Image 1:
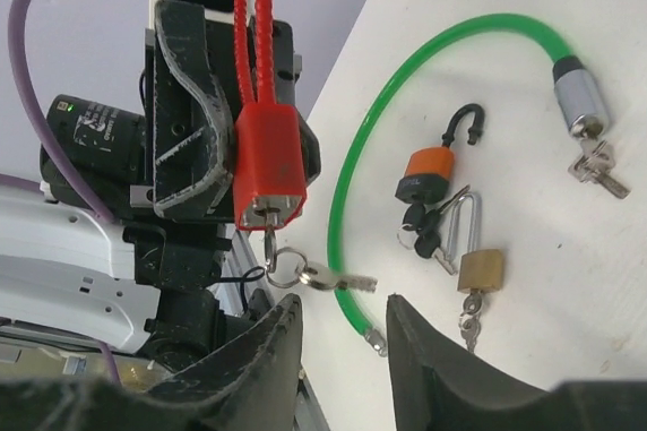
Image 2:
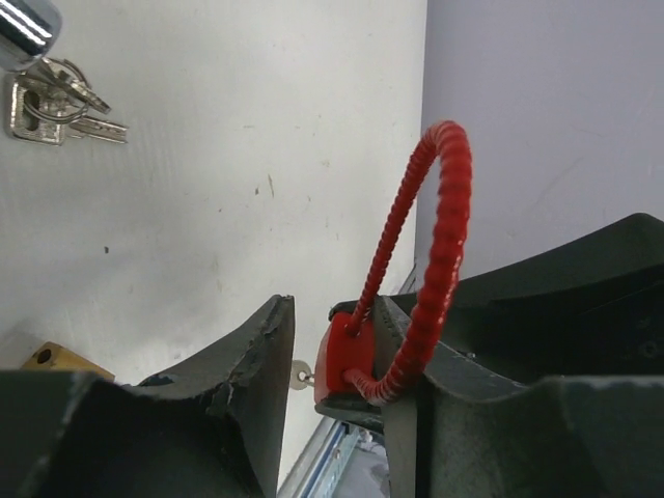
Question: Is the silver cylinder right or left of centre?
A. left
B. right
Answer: A

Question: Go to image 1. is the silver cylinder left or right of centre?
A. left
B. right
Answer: B

